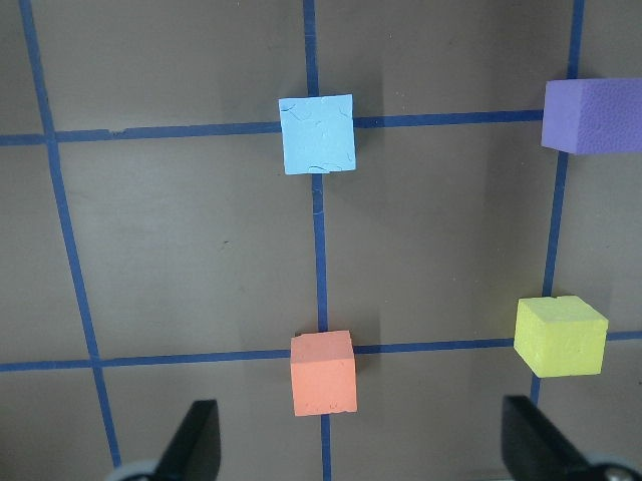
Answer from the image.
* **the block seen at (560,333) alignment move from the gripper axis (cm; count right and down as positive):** (20.9, 5.9)
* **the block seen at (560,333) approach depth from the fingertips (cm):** 27.1
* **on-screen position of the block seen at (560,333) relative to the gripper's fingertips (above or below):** above
